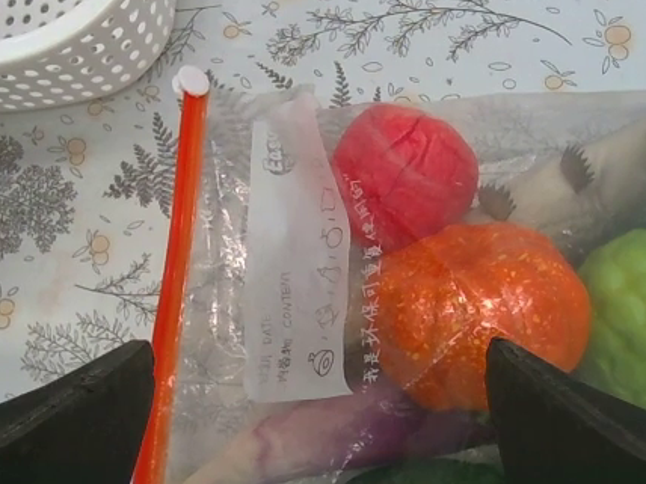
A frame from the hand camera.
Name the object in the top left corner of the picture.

It is a white plastic basket with small holes in its side.

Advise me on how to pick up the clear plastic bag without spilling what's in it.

Check that the bag is sealed, then lift it gently while supporting its weight from below.

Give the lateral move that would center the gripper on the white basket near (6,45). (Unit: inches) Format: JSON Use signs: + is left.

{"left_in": 5.1}

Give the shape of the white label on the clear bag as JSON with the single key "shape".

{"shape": "rectangular strip"}

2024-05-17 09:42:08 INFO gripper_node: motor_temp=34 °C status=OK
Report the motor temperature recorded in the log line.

The recorded motor temperature is 34 °C.

